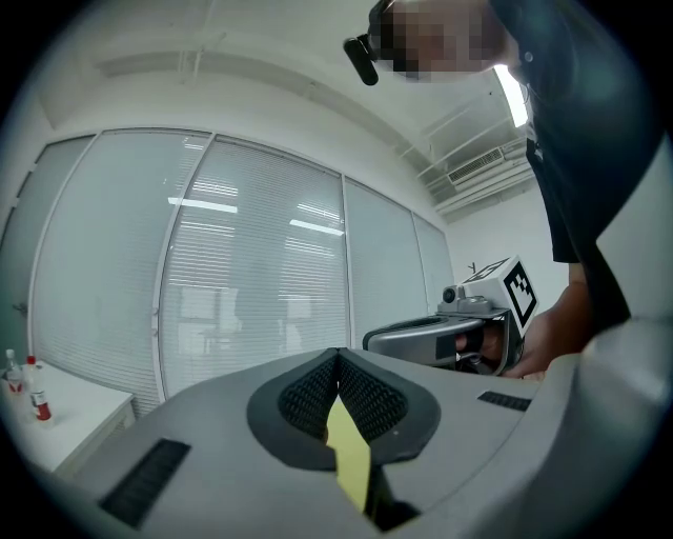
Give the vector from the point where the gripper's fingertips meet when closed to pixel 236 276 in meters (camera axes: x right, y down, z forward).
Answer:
(-0.528, -0.024, 0.630)

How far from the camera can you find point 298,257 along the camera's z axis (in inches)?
37.49

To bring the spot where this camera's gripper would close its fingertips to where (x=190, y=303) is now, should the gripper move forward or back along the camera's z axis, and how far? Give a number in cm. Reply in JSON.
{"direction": "forward", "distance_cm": 47.9}

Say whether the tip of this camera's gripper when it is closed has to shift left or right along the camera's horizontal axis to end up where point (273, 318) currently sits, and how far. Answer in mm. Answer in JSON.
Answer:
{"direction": "left", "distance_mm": 346}

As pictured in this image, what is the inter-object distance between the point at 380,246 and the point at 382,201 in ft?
1.809

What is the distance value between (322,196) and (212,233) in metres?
0.801

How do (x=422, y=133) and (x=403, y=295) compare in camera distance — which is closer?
(x=403, y=295)

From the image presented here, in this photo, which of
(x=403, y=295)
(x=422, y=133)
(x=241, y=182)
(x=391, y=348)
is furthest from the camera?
(x=422, y=133)

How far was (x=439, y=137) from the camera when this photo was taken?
1643mm

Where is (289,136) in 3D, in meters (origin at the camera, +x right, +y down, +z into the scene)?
(-0.410, -1.175, 1.110)

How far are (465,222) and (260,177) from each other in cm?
295.0

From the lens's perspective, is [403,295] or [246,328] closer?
[246,328]

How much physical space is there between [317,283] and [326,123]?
1794 mm

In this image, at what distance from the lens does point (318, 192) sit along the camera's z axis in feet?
3.748

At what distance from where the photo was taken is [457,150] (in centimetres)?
157.1

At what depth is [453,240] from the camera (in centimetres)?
229.7

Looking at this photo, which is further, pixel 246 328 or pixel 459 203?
pixel 459 203

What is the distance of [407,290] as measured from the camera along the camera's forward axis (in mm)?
1439

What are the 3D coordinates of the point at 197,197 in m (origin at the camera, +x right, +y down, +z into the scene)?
(-0.783, -0.412, 0.671)

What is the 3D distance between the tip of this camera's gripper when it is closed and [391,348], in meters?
0.036

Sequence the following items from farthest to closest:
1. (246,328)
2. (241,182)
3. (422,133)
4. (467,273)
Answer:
(467,273) > (422,133) > (241,182) > (246,328)

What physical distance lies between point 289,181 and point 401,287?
1280 mm

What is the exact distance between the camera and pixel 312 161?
1.143m

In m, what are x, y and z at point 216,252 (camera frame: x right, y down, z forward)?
(-0.623, -0.096, 0.702)

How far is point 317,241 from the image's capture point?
1046 millimetres

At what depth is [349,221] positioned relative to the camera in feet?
4.044

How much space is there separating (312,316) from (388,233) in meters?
1.061
